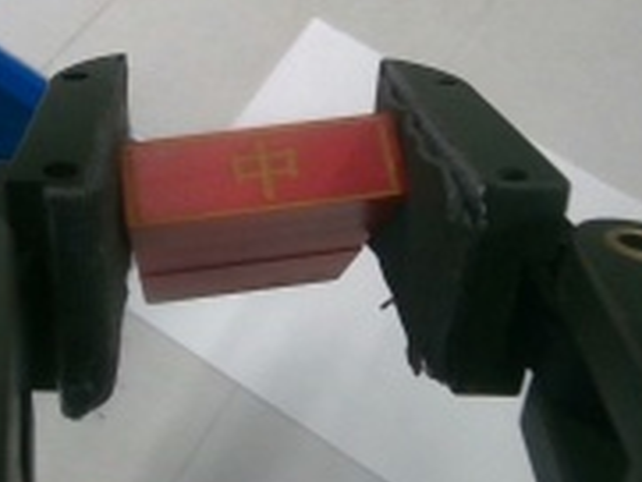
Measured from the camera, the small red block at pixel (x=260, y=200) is 9.7 cm away.
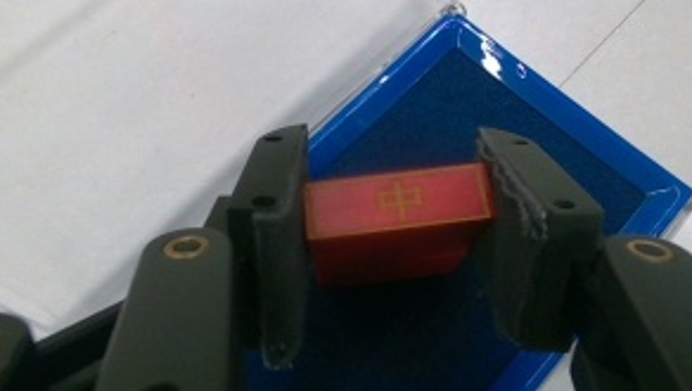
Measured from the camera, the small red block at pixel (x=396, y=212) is 9.7 cm away.
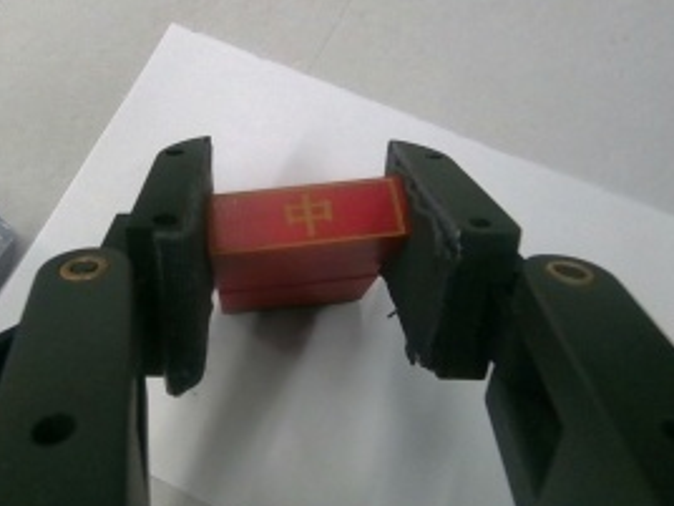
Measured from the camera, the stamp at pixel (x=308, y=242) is 9.6 cm away.
